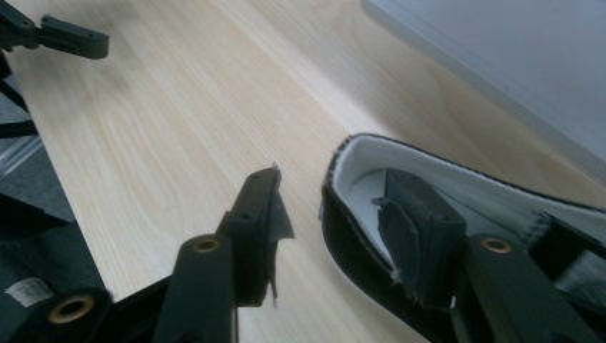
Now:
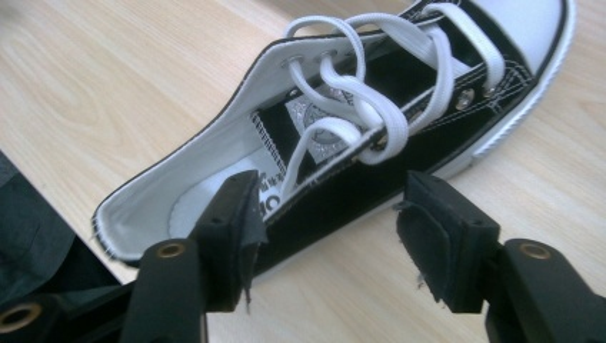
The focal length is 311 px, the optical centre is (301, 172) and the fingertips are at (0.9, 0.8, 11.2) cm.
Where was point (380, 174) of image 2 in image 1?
out of view
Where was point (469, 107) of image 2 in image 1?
out of view
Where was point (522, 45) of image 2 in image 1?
out of view
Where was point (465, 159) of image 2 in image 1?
out of view
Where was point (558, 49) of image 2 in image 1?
out of view
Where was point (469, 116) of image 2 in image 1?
out of view
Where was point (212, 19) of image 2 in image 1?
[326, 139]
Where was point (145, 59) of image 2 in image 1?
[243, 170]
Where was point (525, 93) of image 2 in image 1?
out of view
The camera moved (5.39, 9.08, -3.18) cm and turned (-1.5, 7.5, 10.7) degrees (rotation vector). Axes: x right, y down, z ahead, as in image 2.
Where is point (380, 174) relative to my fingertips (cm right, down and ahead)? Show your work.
Same point in image 1: out of view, so can't triangulate
Depth by eye ≈ 15.8 cm
Right of the camera = (x − centre x) × depth ÷ focal length = (380 − 301) × 15.8 ÷ 311 = 4.0 cm
Down from the camera = (y − centre y) × depth ÷ focal length = (174 − 172) × 15.8 ÷ 311 = 0.1 cm
Offset = (right, down, depth) − fingertips = (4.0, 0.1, 15.8) − (0.9, 0.8, 11.2) = (3.1, -0.7, 4.6) cm
Between the fingers? no
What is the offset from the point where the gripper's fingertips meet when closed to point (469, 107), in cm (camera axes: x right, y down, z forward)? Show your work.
Same point in image 1: out of view, so can't triangulate
Depth by eye ≈ 15.4 cm
Right of the camera = (x − centre x) × depth ÷ focal length = (469 − 301) × 15.4 ÷ 311 = 8.3 cm
Down from the camera = (y − centre y) × depth ÷ focal length = (107 − 172) × 15.4 ÷ 311 = -3.2 cm
Offset = (right, down, depth) − fingertips = (8.3, -3.2, 15.4) − (0.9, 0.8, 11.2) = (7.4, -4.0, 4.2) cm
Between the fingers? no
